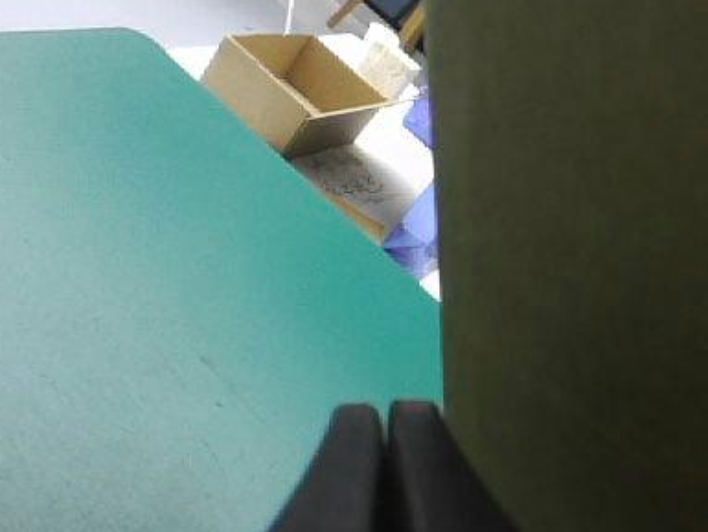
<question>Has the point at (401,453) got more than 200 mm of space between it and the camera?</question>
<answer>No</answer>
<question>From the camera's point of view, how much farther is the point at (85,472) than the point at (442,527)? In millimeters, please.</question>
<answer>415 mm</answer>
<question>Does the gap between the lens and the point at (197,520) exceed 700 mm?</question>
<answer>No</answer>
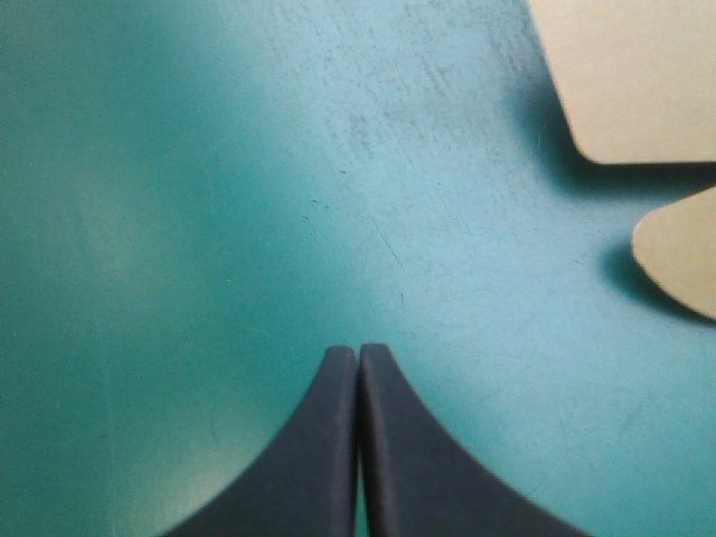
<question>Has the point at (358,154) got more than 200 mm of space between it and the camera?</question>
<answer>Yes</answer>
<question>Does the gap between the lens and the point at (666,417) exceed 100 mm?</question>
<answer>Yes</answer>
